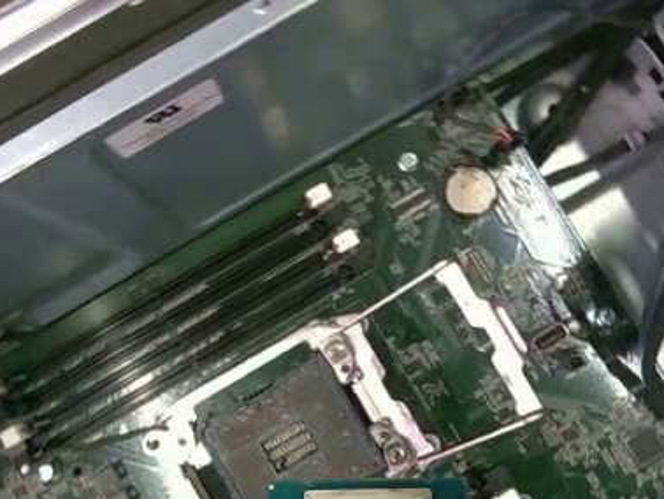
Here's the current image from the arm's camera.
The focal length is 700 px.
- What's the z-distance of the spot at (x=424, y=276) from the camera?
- Around 28.1cm.
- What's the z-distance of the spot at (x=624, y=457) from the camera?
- Around 27.0cm.
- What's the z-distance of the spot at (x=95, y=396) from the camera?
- Around 27.5cm.
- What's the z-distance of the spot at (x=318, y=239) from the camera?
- Around 27.9cm.
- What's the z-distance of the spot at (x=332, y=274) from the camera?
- Around 27.8cm.
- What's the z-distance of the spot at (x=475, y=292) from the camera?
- Around 28.0cm.
